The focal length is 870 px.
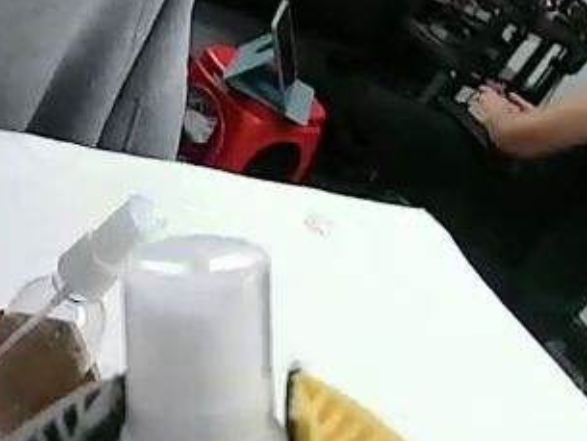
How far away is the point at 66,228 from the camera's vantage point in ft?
1.85

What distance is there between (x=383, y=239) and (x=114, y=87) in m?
0.31

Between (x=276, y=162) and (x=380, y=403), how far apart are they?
3.649 ft

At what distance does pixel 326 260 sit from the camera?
2.360 feet

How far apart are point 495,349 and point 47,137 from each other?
0.41 meters

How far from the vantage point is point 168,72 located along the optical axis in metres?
0.66

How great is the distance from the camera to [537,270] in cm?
156.7

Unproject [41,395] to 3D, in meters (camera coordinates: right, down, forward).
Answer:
(-0.112, 0.078, 0.380)

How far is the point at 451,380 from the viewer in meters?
0.67

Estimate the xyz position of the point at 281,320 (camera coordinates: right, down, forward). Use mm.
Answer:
(-8, 70, 609)

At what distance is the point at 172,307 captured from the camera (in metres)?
0.11

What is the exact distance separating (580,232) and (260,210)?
3.090ft

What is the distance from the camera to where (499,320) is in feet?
2.63

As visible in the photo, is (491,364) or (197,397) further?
(491,364)

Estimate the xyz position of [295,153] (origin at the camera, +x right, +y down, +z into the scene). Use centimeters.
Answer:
(0.3, -12.8, 165.0)

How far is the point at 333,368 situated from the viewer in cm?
59.5

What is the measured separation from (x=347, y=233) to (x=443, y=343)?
136 millimetres

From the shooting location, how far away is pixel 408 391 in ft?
2.03

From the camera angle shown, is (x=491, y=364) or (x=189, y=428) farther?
(x=491, y=364)

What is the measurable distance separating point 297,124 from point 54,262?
3.717ft

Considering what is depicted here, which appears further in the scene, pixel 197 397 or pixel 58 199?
pixel 58 199
